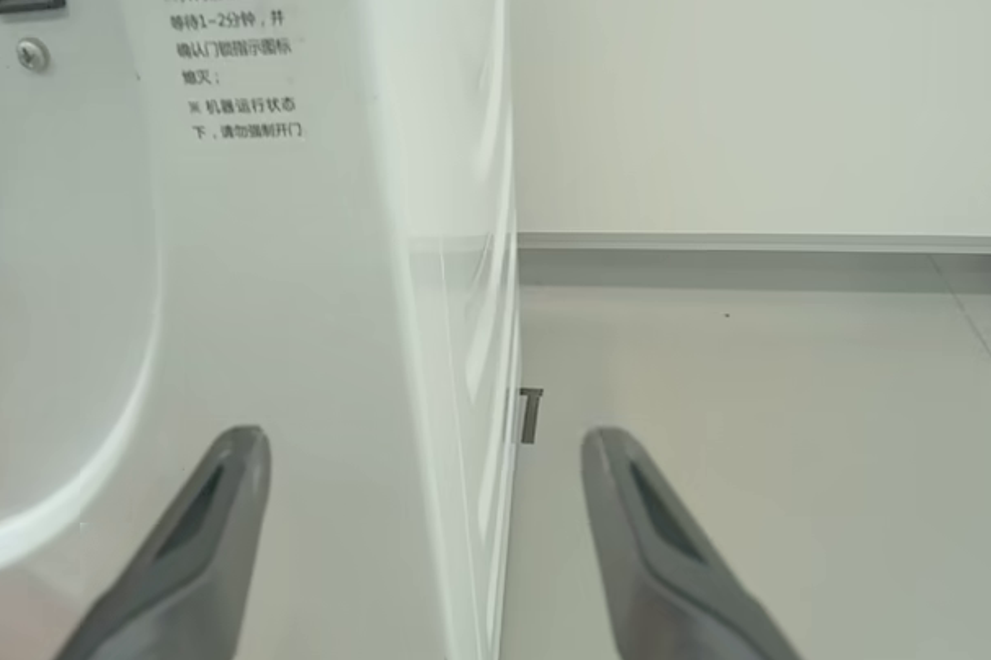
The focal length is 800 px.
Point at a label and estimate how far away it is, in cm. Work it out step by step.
Location: (231, 13)
Endpoints: (170, 51), (298, 31)
Size in the image = √((298 - 170)² + (51 - 31)²) = 130 px
Physical size ≈ 3.2 cm
Distance = focal length × physical size / size in the image = 800 × 3.2 / 130 = 19.7 cm
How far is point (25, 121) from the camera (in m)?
0.23
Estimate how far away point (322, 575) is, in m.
0.31
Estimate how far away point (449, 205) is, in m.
0.29
